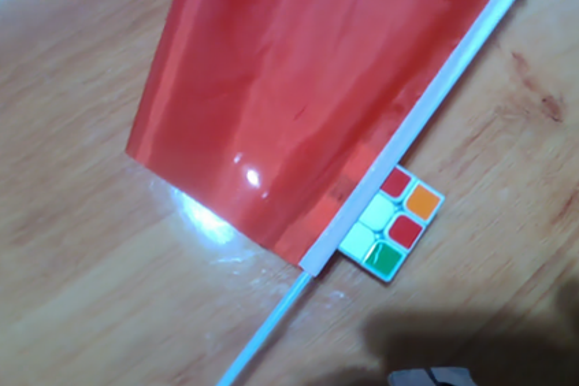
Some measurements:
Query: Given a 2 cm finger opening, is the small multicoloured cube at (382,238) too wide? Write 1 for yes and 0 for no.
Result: 1
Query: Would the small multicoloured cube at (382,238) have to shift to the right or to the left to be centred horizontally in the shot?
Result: left
